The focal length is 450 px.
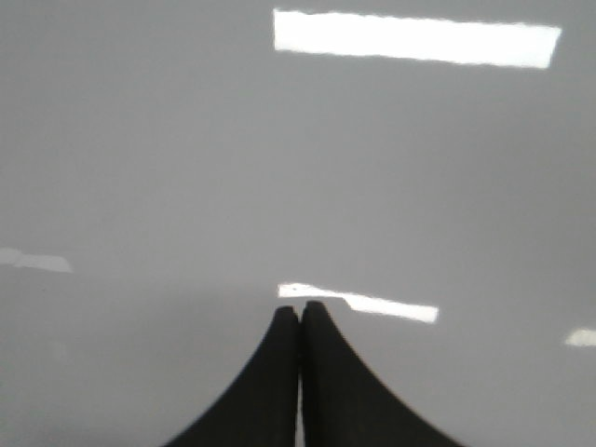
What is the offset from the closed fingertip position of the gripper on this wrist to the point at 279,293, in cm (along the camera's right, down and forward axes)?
(-1.1, 0.4, 8.7)

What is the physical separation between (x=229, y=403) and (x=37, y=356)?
17.0 cm

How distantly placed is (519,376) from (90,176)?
211mm

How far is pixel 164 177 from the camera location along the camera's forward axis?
21.5cm

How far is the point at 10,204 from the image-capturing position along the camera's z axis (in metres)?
0.215

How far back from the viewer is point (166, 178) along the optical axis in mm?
215

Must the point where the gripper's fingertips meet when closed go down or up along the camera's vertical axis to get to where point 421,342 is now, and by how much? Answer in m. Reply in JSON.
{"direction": "down", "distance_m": 0.024}

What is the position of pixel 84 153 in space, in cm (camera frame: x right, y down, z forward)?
(-10.4, -2.9, 21.9)

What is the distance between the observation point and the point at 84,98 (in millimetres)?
225

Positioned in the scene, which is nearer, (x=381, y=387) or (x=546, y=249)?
(x=381, y=387)

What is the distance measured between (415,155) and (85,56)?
17.0 cm

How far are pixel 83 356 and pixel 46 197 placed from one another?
0.075 metres

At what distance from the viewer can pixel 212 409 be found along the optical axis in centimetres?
7.2

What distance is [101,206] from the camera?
21.4cm

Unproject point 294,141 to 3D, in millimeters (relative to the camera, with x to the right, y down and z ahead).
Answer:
(-3, -35, 216)

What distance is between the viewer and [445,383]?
196 millimetres

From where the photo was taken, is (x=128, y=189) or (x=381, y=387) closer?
(x=381, y=387)

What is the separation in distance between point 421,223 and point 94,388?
0.161 metres

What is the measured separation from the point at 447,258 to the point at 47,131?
7.77 inches

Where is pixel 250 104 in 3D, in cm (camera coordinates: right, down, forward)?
(-2.5, -5.3, 22.0)

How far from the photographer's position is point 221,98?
0.222 metres

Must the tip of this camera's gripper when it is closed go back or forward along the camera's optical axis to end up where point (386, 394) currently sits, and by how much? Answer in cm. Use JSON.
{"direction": "back", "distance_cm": 4.2}

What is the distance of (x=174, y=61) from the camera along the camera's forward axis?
0.227 metres

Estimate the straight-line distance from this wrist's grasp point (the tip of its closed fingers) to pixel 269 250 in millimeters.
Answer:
93
